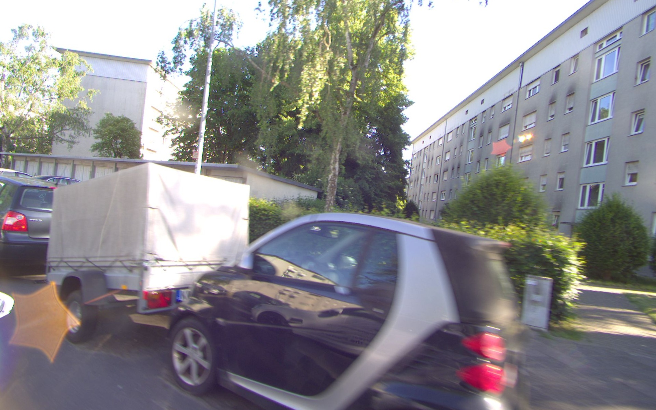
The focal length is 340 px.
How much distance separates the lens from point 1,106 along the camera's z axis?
2739cm

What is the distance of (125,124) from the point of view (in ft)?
110

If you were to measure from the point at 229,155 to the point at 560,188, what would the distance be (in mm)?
28792

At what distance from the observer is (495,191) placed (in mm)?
6707

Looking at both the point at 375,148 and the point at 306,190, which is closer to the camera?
the point at 306,190

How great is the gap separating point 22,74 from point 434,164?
48.4 m

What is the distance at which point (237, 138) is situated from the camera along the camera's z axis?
28.2m

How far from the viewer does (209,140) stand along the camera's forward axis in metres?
31.3

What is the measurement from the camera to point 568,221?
22.5 metres

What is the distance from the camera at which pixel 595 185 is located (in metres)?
21.9

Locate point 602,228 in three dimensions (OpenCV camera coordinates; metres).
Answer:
(9.90, 0.49, 12.25)

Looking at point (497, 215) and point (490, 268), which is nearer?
point (490, 268)

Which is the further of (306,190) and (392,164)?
(392,164)

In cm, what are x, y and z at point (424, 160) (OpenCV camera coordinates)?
(1670, -913, 5942)

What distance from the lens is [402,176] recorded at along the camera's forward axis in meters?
34.2

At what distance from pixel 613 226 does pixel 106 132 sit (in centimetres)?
3788

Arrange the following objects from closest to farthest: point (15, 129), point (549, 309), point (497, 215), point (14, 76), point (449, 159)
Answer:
point (549, 309)
point (497, 215)
point (15, 129)
point (14, 76)
point (449, 159)

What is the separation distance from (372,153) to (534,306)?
77.8 ft

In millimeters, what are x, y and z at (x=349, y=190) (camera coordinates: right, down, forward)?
(1281, -1495, 22141)

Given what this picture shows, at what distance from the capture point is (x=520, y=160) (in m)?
29.2

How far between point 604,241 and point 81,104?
152ft

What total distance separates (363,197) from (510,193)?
19296 mm

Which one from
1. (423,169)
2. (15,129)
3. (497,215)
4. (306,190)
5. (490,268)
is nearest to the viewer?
(490,268)
